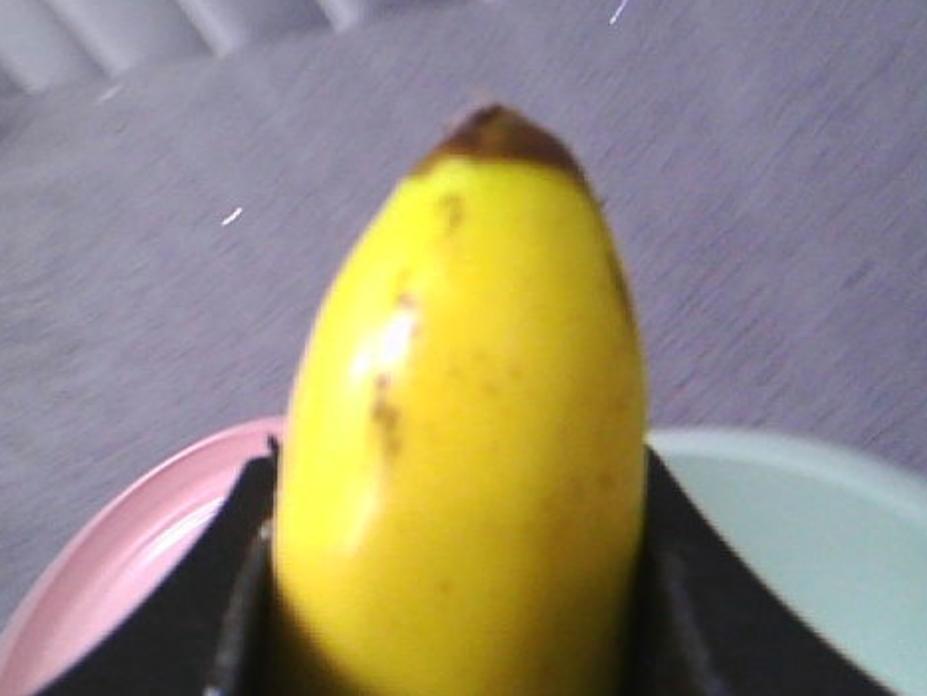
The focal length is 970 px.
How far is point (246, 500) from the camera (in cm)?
9.5
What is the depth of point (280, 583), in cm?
8.3
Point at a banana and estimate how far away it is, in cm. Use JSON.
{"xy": [462, 498], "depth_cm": 7.5}
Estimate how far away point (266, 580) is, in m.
0.085
